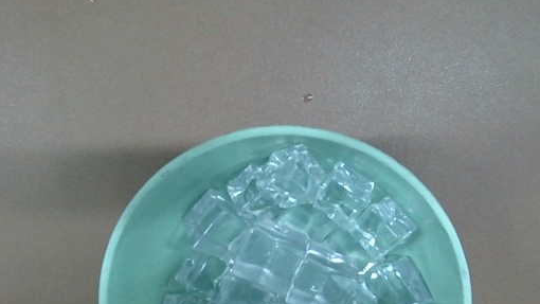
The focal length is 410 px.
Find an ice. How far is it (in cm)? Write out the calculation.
Location: (345, 191)
Edge pixels: (329, 216), (359, 174)
Span in the image = sqrt((359 - 329)^2 + (216 - 174)^2) = 52 px
Physical span: about 2.1 cm
Depth = focal length * physical span / span in the image = 410 * 2.1 / 52 = 16.6 cm
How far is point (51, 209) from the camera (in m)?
0.20
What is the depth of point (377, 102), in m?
0.19
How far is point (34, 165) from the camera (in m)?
0.19
